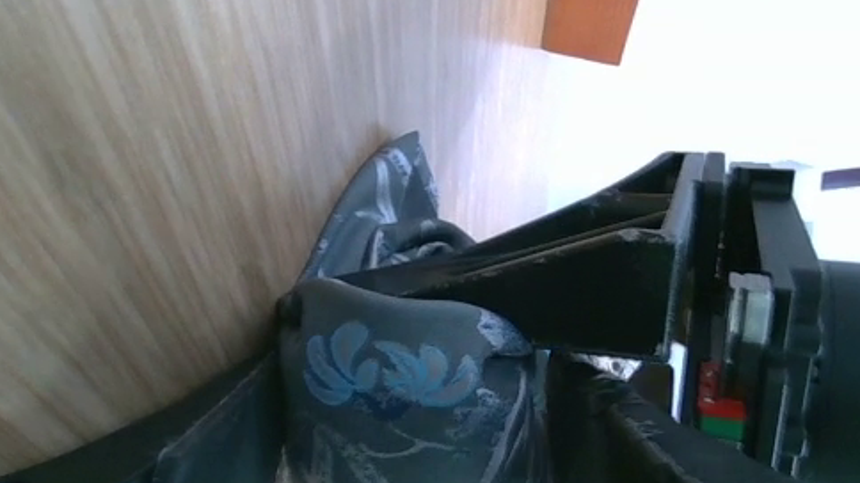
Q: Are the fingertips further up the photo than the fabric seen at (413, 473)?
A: yes
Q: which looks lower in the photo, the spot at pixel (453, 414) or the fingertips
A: the spot at pixel (453, 414)
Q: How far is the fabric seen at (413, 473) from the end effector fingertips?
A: 3.4 cm
